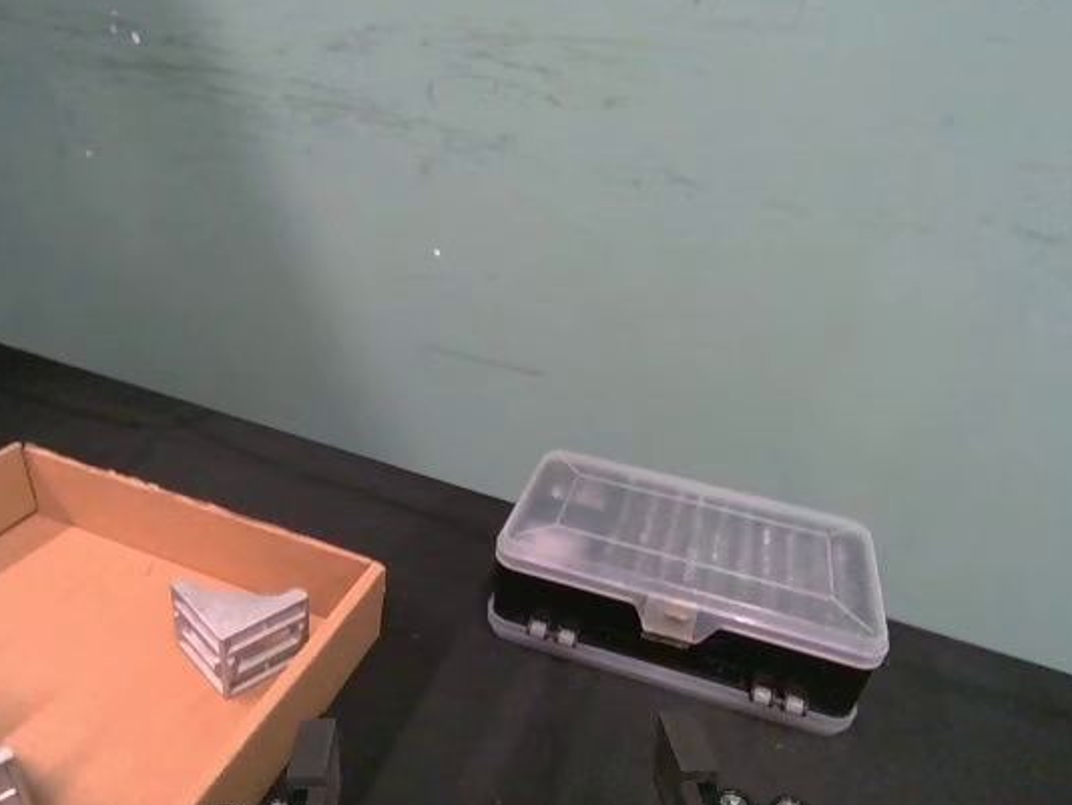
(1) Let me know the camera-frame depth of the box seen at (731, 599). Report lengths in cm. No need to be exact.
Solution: Looks like 32 cm.
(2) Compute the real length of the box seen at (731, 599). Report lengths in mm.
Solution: Best guess, 155 mm.
